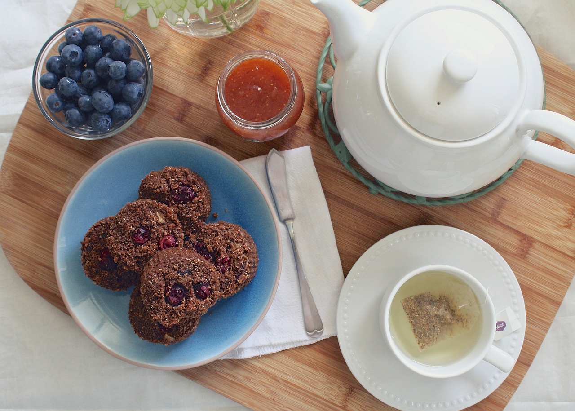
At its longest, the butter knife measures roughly 6.7 inches.
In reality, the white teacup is 3.7 inches wide.
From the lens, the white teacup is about 22.3 inches away.
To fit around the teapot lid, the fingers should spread 3.8 inches.
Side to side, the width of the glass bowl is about 4.0 inches.
